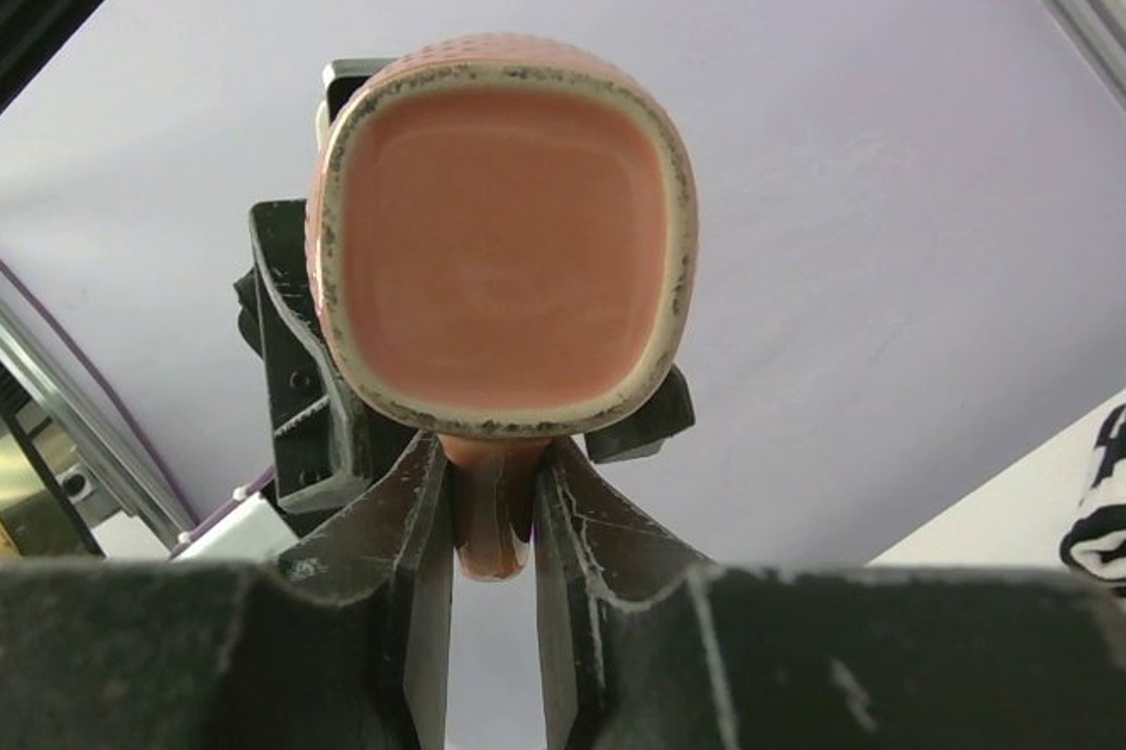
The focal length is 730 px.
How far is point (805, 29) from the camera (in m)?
0.686
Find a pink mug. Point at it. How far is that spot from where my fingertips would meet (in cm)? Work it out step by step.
Where the fingertips would meet: at (494, 428), depth ≈ 15.0 cm
Pink mug: at (503, 200), depth ≈ 9.8 cm
Ahead = object depth - fingertip depth = 9.8 - 15.0 = -5.2 cm
Right of the fingertips ≈ 0.2 cm
Down from the fingertips ≈ -3.6 cm
Distance = √(ahead² + right² + down²) = √((-5.2)² + 0.2² + (-3.6)²) = 6.3 cm
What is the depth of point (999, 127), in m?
0.684
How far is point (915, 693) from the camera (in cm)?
3.0
